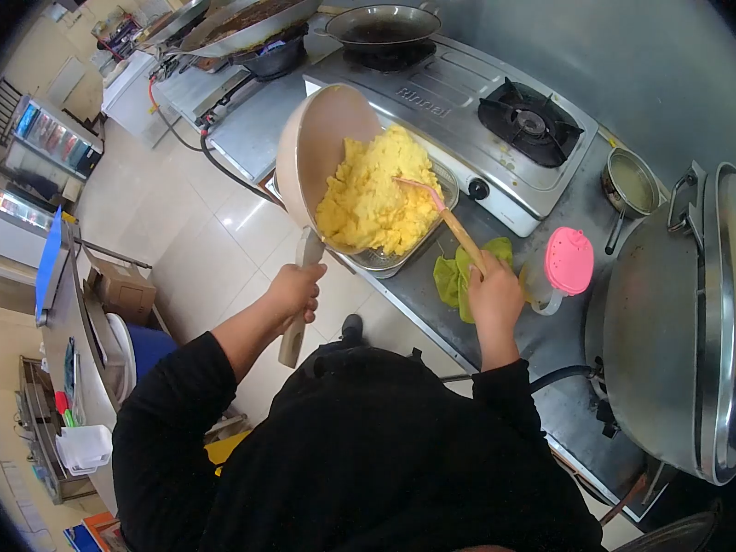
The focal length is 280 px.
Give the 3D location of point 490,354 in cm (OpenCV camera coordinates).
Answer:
(16.8, 10.8, 35.5)

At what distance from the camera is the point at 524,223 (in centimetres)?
48.7

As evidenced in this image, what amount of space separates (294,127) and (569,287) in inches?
18.09

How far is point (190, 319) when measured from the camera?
4.869 feet

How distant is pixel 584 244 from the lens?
353 mm

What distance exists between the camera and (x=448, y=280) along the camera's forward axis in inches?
20.95

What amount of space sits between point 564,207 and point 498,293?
1.261 ft

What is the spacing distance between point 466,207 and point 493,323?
304 mm

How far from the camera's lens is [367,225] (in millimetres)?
499

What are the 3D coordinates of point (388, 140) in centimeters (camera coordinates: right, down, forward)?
(3.8, -27.0, 51.6)

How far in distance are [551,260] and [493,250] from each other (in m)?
0.141

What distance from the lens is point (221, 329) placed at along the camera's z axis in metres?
0.284

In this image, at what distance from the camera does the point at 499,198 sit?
49.9cm

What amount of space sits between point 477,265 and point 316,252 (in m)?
0.246

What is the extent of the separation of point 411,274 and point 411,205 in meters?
0.140

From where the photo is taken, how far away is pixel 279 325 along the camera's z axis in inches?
12.67

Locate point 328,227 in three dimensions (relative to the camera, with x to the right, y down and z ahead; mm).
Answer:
(-74, -89, 519)

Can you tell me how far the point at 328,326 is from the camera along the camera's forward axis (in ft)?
4.830
